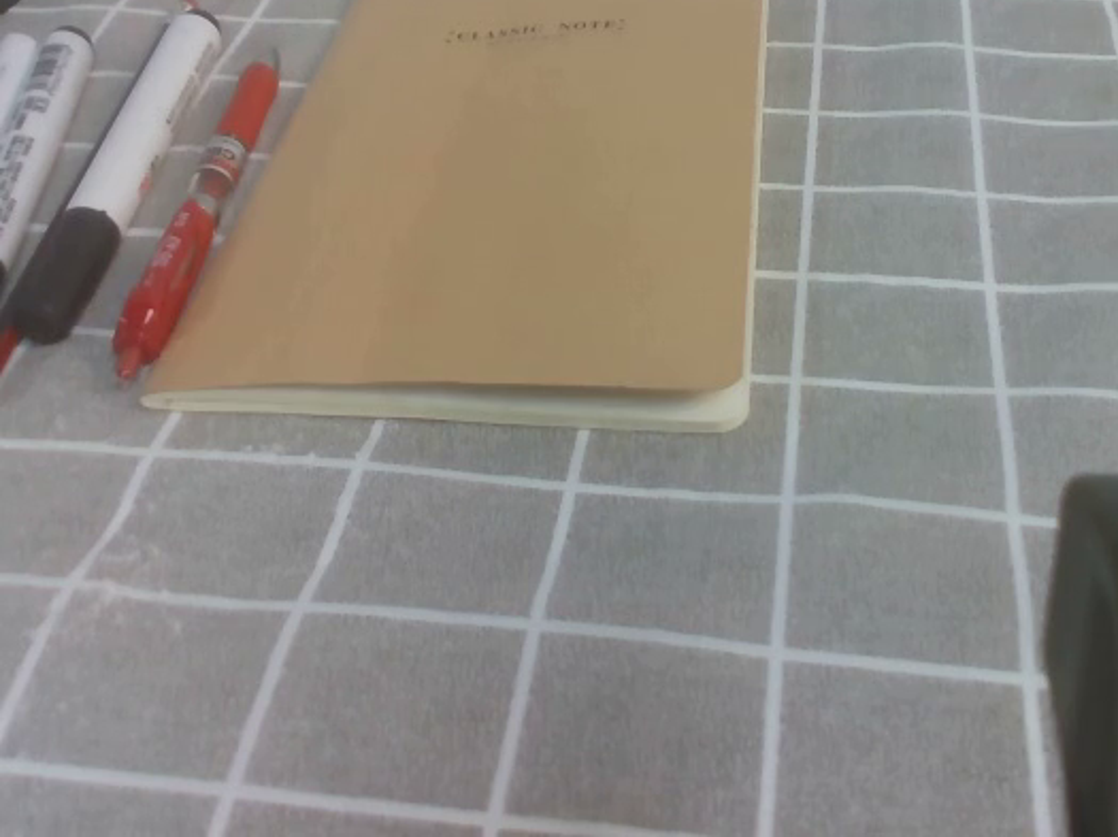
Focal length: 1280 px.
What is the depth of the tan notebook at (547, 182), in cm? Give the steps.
Actual span ≈ 13.7 cm
Edge pixels: (265, 171), (759, 191)
Span in pixels = √((759 - 265)² + (191 - 171)²) = 494 px
Distance = focal length · actual span / span in pixels = 1280 · 13.7 / 494 = 35.5 cm
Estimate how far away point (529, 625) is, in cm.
25.5
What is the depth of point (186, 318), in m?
0.317
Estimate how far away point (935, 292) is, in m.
0.320
